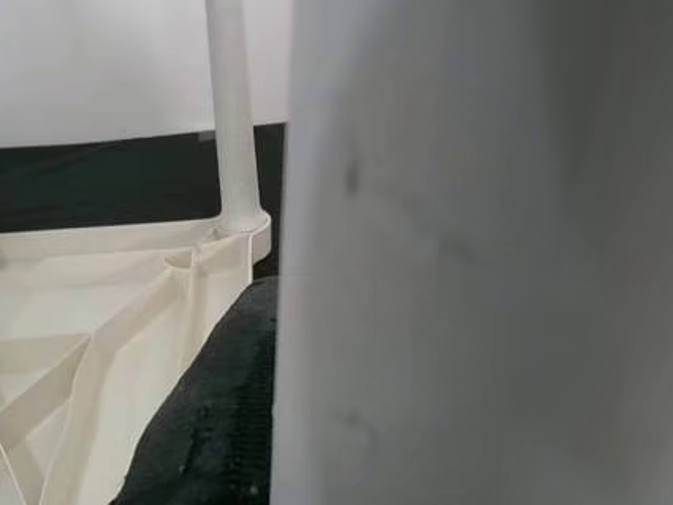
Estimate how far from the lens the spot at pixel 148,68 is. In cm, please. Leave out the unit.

77.8

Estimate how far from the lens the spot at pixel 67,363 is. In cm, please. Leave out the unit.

45.1

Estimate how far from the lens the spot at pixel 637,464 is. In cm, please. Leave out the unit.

7.6

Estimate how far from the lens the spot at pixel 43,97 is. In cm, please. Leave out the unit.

80.1

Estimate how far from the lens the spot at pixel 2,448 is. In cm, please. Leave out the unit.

39.9

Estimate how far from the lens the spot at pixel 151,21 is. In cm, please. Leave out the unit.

74.8

